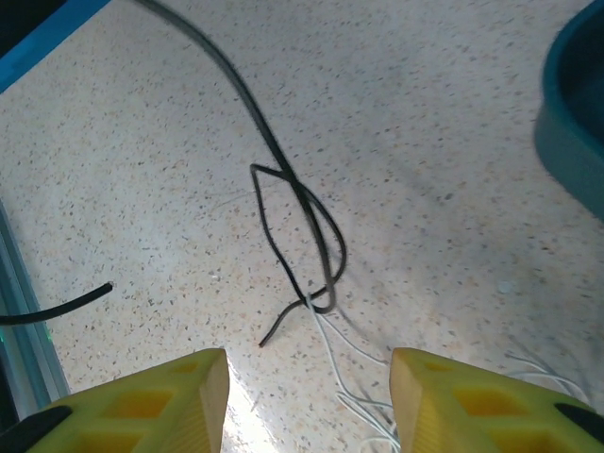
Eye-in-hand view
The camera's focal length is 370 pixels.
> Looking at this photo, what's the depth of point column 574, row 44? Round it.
roughly 19 cm
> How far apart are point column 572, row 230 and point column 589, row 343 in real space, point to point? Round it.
roughly 6 cm
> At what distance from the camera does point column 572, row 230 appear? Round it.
roughly 21 cm
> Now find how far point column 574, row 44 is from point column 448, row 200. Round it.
roughly 10 cm
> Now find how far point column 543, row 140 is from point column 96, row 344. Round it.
roughly 33 cm
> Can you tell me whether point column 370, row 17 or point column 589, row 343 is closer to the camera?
point column 589, row 343
